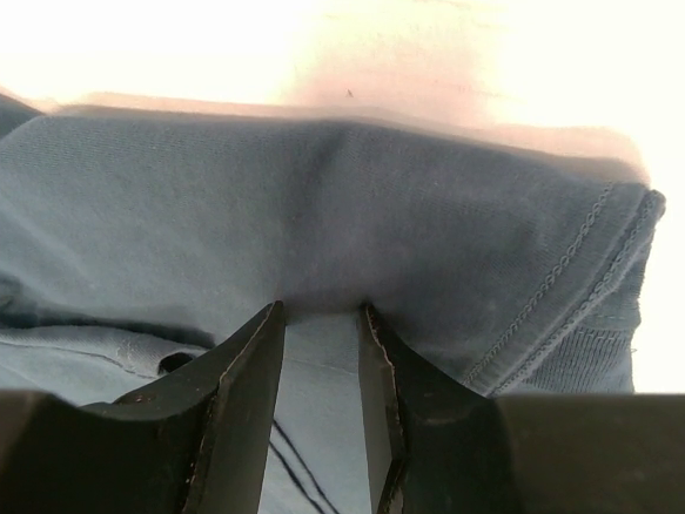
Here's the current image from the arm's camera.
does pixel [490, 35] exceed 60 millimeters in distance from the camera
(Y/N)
Y

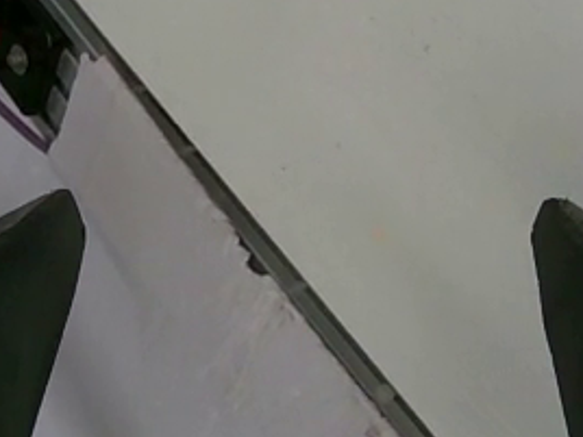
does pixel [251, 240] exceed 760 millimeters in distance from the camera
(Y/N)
N

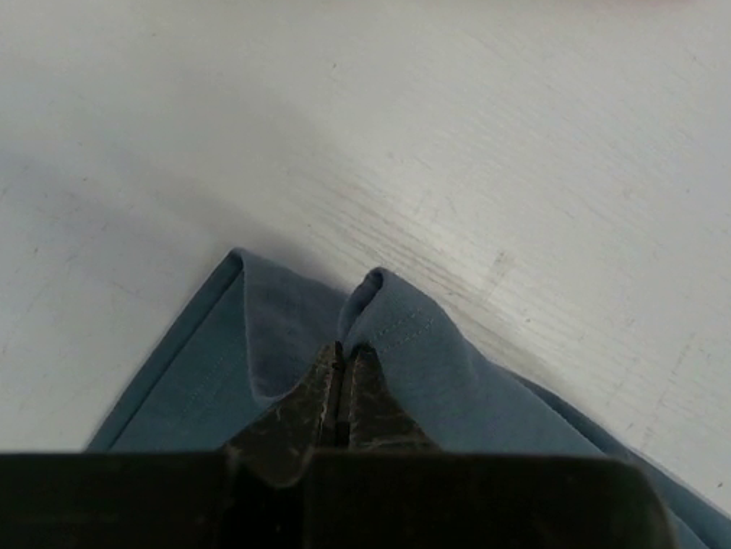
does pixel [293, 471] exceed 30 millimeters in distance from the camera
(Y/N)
Y

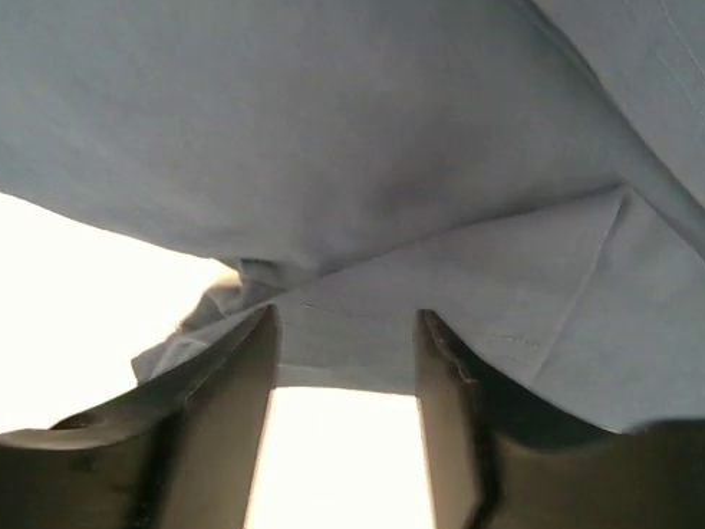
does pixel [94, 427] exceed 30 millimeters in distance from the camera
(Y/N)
Y

